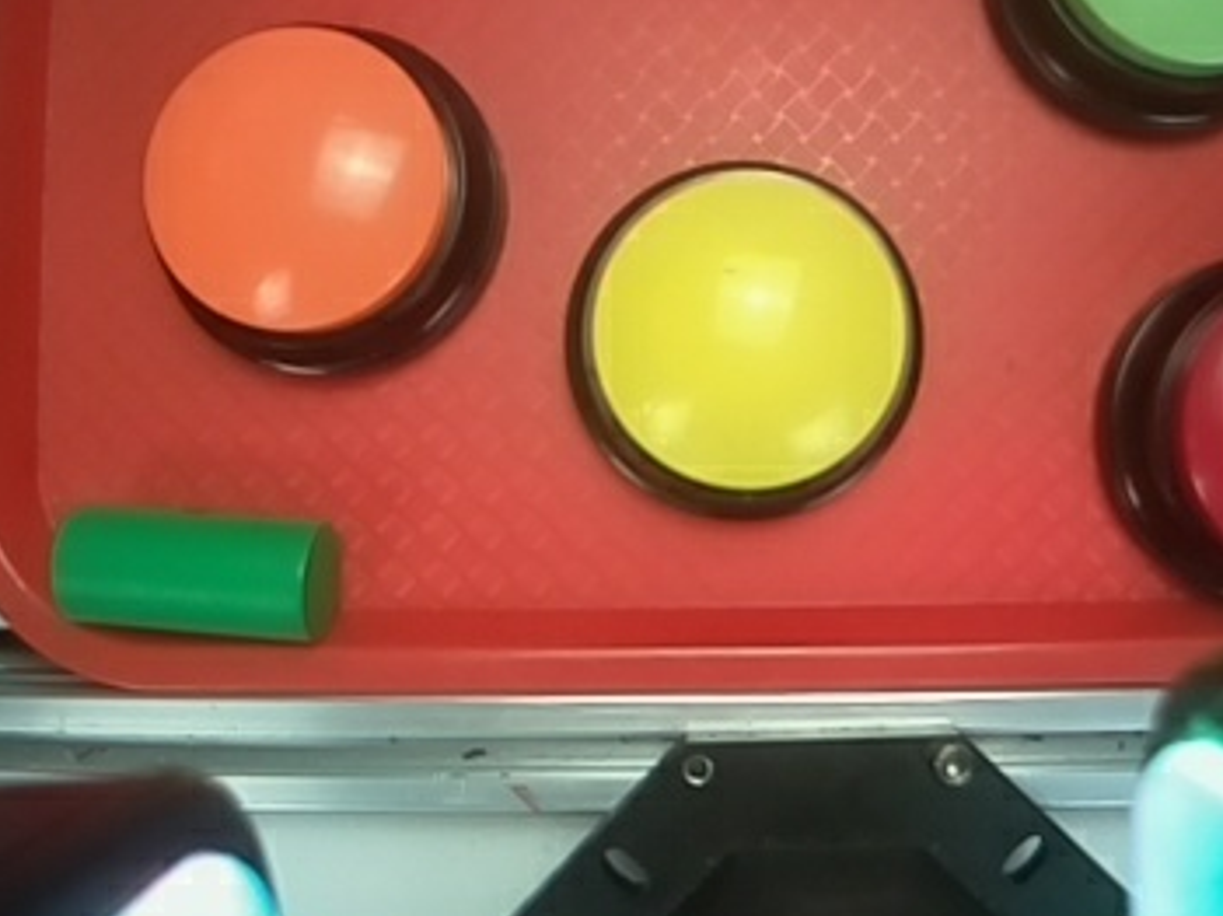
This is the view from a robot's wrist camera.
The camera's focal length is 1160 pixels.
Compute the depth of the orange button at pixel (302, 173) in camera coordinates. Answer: Estimated at 0.255 m.
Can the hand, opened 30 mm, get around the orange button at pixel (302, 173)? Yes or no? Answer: no
